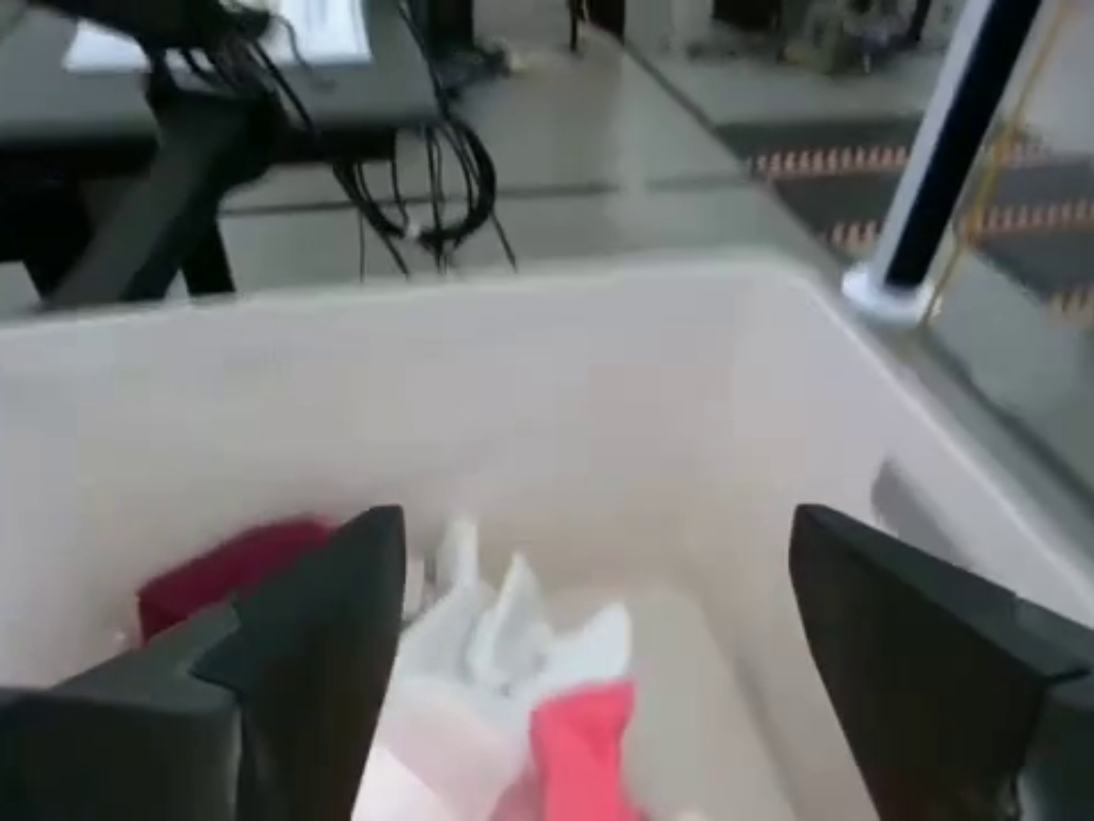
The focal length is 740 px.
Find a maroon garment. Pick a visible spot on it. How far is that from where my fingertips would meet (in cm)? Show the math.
Where the fingertips would meet: at (597, 541), depth ≈ 10.9 cm
Maroon garment: at (258, 550), depth ≈ 35.0 cm
Ahead = object depth − fingertip depth = 35.0 − 10.9 = 24.1 cm
Right of the fingertips ≈ -13.7 cm
Down from the fingertips ≈ 4.6 cm
Straight-line distance = √(ahead² + right² + down²) = √(24.1² + (-13.7)² + 4.6²) = 28.1 cm
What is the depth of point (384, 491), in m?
0.36
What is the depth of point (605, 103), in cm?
311.2
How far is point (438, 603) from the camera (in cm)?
33.2
